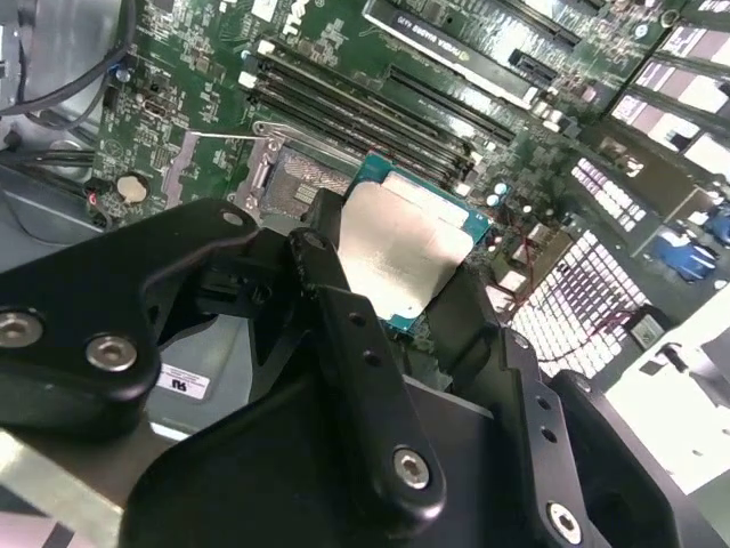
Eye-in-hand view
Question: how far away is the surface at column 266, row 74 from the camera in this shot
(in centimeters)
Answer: It's about 27.0 centimeters away.

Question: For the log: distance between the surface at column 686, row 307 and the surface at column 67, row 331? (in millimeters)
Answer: It comes to 213 millimeters.

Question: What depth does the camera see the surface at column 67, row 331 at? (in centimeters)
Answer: 6.0 centimeters or so.

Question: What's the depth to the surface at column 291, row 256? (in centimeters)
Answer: 10.5 centimeters, roughly.

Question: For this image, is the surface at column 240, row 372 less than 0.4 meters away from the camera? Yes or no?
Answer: yes

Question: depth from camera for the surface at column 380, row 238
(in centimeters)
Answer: Roughly 14.1 centimeters.

